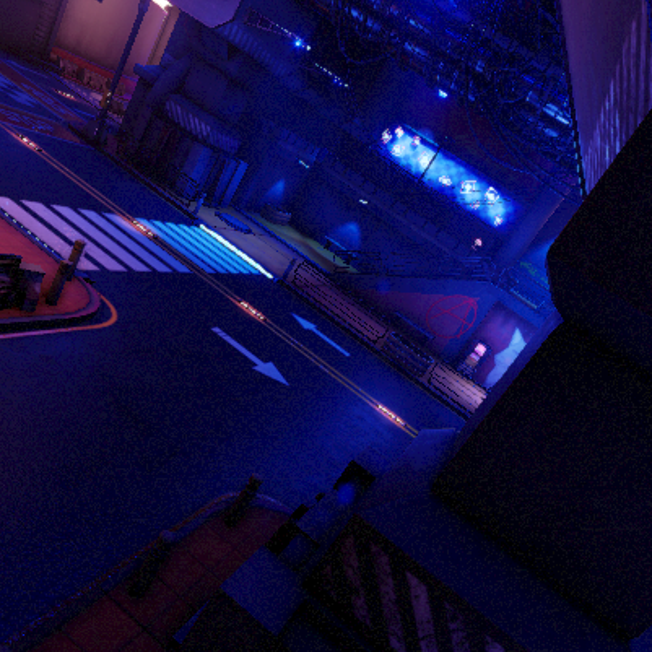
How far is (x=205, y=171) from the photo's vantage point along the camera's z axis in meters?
27.6

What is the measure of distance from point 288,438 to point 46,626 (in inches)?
281

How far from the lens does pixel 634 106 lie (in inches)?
163

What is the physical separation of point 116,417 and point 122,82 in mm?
45980

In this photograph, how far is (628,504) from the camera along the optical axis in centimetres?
395

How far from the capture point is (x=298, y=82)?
31.8 meters

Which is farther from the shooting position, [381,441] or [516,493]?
[381,441]

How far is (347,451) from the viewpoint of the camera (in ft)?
44.6

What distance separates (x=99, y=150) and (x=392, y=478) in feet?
87.8

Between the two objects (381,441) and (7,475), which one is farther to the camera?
(381,441)

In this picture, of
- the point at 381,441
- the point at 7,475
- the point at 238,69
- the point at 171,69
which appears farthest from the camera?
the point at 171,69

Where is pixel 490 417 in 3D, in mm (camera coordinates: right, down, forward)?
(1429, 800, 4334)

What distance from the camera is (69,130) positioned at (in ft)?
90.1

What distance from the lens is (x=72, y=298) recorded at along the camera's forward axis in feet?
42.2

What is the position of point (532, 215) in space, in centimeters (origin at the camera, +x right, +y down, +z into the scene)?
(1479, -768, 3679)

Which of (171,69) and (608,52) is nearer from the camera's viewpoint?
(608,52)

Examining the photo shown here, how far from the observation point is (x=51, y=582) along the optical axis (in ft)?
21.7

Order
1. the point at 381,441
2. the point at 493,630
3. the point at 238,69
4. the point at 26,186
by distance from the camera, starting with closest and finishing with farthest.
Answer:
the point at 493,630, the point at 381,441, the point at 26,186, the point at 238,69

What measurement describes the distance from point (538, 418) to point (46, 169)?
69.5ft

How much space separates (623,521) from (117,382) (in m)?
9.83

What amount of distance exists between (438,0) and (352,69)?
42.1ft

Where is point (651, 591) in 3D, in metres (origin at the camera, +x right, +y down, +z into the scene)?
(2.70, 2.20, 3.92)

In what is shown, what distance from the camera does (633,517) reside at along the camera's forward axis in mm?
3940
